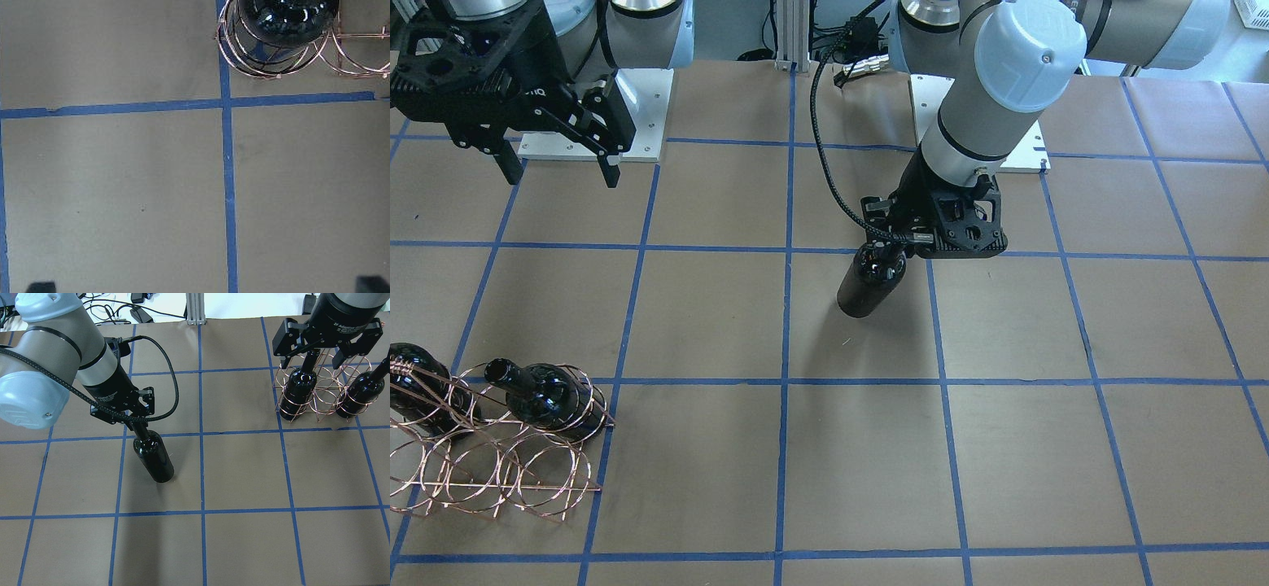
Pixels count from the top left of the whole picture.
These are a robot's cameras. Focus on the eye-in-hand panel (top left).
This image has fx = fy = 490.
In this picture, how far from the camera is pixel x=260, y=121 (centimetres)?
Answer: 51.5
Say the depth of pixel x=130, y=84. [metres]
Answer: 0.507
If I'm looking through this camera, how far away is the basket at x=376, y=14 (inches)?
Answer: 19.9
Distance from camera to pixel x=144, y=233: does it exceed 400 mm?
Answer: yes
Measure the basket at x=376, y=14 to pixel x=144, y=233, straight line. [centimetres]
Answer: 33.3
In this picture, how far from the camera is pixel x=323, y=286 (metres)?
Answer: 0.536
